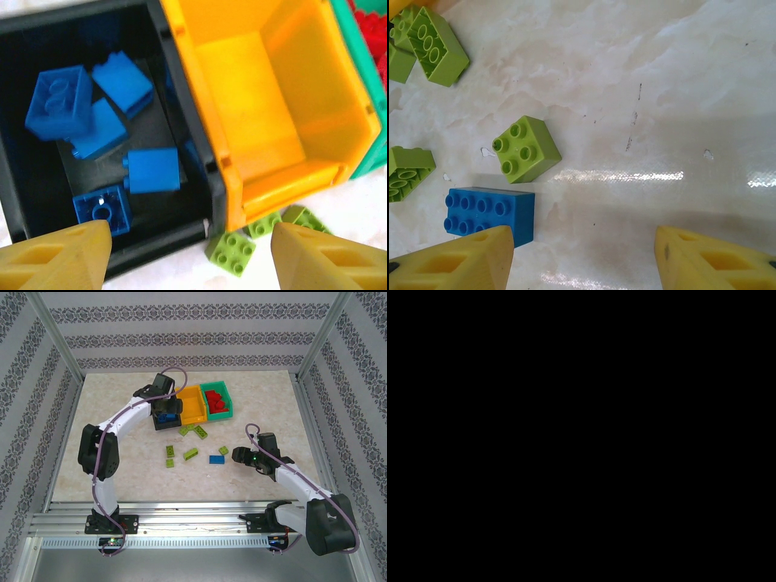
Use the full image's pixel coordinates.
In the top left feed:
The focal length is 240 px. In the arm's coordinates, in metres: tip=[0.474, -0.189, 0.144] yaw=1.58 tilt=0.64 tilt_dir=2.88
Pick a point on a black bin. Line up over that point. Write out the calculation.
Black bin: at (18, 181)
Where the gripper would land: (164, 205)
Gap right in the picture ≈ -0.089 m
Gap up in the picture ≈ 0.021 m
Picture right, in the arm's axes = (cos(yaw), sin(yaw)) = (cos(1.58), sin(1.58)) = (-0.009, 1.000)
Picture up, in the arm's axes = (-sin(yaw), cos(yaw)) = (-1.000, -0.009)
Move = gap right × picture right + gap up × picture up = -0.089 × (-0.009, 1.000) + 0.021 × (-1.000, -0.009) = (-0.020, -0.089) m
Target = tip + move = (0.474, -0.189) + (-0.020, -0.089) = (0.454, -0.278) m
Distance to move = √((-0.020)² + (-0.089)²) = 0.091 m
Lined up before the move (within 0.02 m)? 0.091 ≥ 0.02, so no
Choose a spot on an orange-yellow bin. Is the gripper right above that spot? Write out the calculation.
Orange-yellow bin: at (254, 102)
Where the gripper would land: (164, 205)
Gap right in the picture ≈ 0.086 m
Gap up in the picture ≈ 0.099 m
Picture right, in the arm's axes = (cos(yaw), sin(yaw)) = (cos(1.58), sin(1.58)) = (-0.009, 1.000)
Picture up, in the arm's axes = (-sin(yaw), cos(yaw)) = (-1.000, -0.009)
Move = gap right × picture right + gap up × picture up = 0.086 × (-0.009, 1.000) + 0.099 × (-1.000, -0.009) = (-0.100, 0.085) m
Target = tip + move = (0.474, -0.189) + (-0.100, 0.085) = (0.374, -0.104) m
Distance to move = √((-0.100)² + 0.085²) = 0.131 m
Lined up (within 0.02 m)? 0.131 ≥ 0.02, so no
